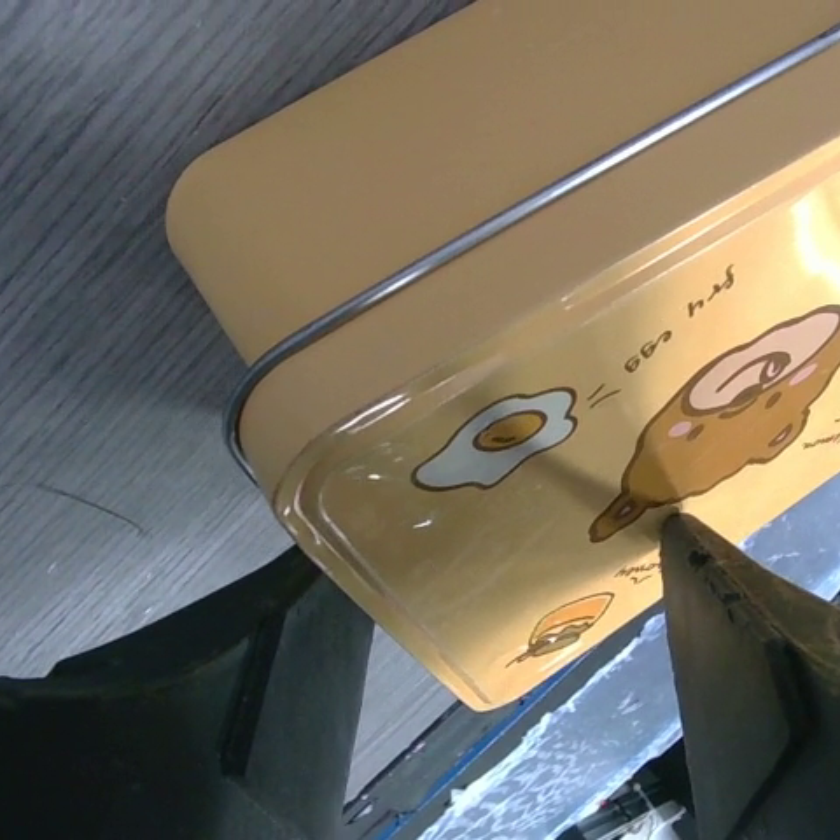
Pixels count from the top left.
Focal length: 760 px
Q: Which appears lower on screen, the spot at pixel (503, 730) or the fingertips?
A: the spot at pixel (503, 730)
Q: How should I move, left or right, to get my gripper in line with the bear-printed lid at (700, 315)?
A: right
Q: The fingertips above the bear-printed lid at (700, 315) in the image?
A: no
